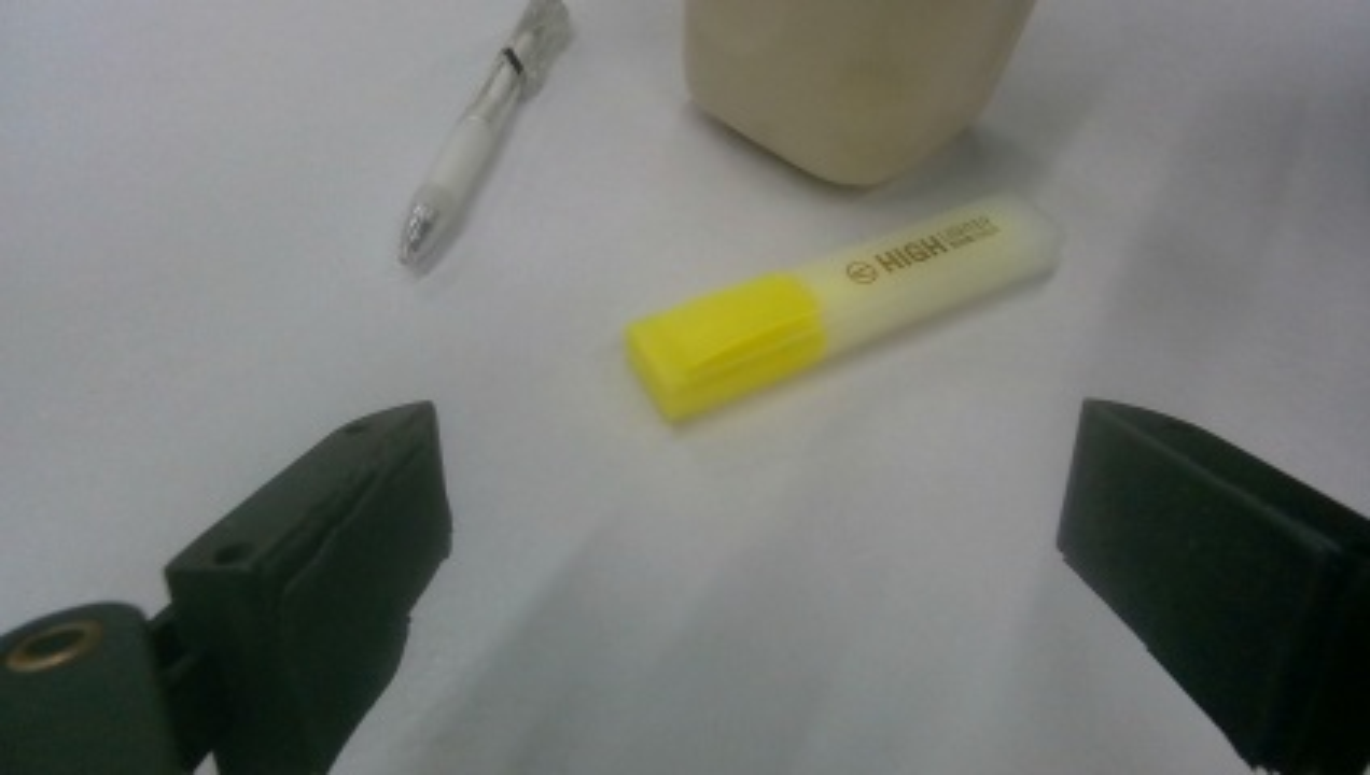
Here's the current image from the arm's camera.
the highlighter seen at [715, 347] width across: 2.3 cm
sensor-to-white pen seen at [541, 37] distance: 24.1 cm
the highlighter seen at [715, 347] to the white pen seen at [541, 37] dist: 15.5 cm
